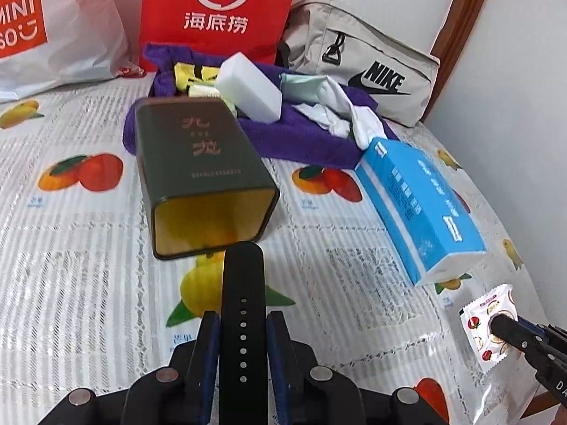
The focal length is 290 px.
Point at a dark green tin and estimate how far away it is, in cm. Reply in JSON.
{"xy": [199, 165], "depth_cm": 16.7}
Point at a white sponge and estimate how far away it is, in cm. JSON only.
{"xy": [249, 87], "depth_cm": 27.1}
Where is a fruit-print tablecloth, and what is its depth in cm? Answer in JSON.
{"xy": [13, 250], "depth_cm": 16.9}
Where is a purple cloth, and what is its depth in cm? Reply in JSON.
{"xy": [294, 136], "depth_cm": 27.4}
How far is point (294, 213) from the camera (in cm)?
25.2
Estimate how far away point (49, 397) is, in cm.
12.2
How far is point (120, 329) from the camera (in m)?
0.160
